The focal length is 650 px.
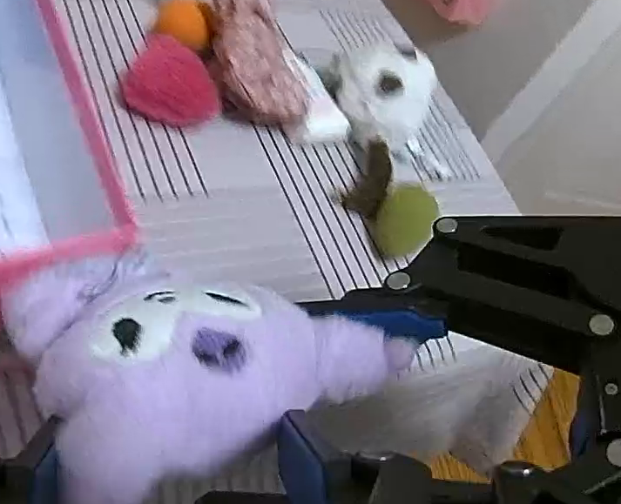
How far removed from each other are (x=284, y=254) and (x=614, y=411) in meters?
0.262

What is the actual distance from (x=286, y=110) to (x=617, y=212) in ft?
4.565

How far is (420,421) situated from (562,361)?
0.210 m

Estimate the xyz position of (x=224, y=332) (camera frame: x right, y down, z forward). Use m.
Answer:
(-0.021, 0.020, 0.159)

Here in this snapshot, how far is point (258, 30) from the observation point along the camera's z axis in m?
0.404

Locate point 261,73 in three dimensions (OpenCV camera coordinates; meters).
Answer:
(-0.028, -0.114, 0.405)

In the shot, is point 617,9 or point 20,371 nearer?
point 20,371

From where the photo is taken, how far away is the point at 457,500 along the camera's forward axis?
9.8cm

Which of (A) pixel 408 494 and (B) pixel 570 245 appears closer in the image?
(A) pixel 408 494

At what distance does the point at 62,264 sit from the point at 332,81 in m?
0.314

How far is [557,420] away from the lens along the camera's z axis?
1.366 meters

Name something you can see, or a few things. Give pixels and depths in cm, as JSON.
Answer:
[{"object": "floral pouch", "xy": [258, 57], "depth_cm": 40.3}, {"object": "purple plush toy", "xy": [185, 384], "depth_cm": 14.4}, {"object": "orange ball", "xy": [185, 21], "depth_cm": 42.4}, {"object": "striped tablecloth", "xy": [237, 210], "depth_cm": 39.2}, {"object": "pink pom-pom", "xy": [171, 87], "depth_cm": 38.1}, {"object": "white-and-brown plush", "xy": [385, 84], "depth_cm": 43.8}]

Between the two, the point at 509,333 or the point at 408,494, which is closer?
the point at 408,494

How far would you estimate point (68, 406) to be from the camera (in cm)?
13.6

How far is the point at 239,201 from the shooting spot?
39.7 centimetres

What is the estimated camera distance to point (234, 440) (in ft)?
0.485

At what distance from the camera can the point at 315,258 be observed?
15.74 inches

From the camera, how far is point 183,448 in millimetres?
138
